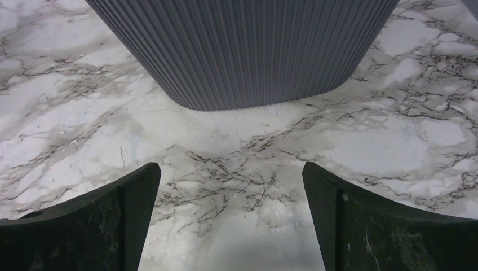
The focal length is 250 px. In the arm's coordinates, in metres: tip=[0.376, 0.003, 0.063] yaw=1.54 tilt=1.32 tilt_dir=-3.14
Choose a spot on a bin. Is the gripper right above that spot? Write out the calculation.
Bin: at (243, 51)
Going straight down, the gripper lands at: (239, 187)
Error right in the image ≈ 0.012 m
Error up in the image ≈ 0.063 m
Image right, in the arm's axes = (cos(yaw), sin(yaw)) = (cos(1.54), sin(1.54)) = (0.031, 1.000)
Image up, in the arm's axes = (-sin(yaw), cos(yaw)) = (-1.000, 0.031)
Move = error right · image right + error up · image up = 0.012 · (0.031, 1.000) + 0.063 · (-1.000, 0.031) = (-0.063, 0.014) m
New position = tip + move = (0.376, 0.003) + (-0.063, 0.014) = (0.313, 0.017) m
Distance to move = √((-0.063)² + 0.014²) = 0.065 m
Lined up (within 0.02 m)? 0.065 ≥ 0.02, so no
